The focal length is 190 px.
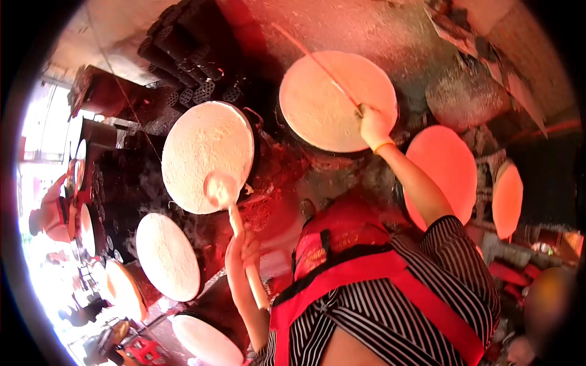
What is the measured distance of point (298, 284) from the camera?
0.953ft

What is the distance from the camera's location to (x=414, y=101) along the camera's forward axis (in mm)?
1240

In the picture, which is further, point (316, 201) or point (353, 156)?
point (316, 201)

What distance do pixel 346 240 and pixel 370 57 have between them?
1.10 meters

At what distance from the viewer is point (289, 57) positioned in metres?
1.08

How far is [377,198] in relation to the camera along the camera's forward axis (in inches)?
30.90

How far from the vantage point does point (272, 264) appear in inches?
54.99

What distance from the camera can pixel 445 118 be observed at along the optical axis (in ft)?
2.50

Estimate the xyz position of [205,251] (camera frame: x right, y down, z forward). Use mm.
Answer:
(-391, 254, 640)

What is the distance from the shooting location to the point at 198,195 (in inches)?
21.13

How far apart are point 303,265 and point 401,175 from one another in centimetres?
33.0

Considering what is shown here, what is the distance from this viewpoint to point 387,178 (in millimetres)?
670

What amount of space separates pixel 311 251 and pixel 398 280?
304 millimetres

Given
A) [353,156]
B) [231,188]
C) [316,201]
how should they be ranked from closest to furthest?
[231,188] → [353,156] → [316,201]

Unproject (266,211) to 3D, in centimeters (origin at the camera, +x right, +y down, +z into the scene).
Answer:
(-28.4, 17.4, 136.6)

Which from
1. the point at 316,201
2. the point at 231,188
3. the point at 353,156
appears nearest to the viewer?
the point at 231,188

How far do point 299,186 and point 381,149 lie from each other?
0.99 m

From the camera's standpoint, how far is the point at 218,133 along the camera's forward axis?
1.745 feet

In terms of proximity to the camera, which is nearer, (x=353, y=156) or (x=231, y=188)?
(x=231, y=188)

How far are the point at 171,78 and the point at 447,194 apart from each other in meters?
1.40

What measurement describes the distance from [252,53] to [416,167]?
1151 mm

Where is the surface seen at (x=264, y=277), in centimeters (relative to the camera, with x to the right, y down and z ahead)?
(-32.6, 71.5, 136.4)
